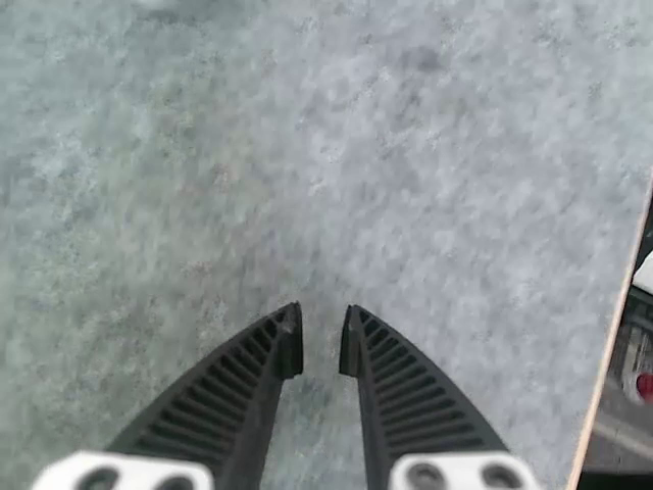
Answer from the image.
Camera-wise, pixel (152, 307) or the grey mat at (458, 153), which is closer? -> Pixel (152, 307).
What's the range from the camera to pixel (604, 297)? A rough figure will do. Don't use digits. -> Sixteen centimetres.
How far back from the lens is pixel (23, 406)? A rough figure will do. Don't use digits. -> Twelve centimetres.
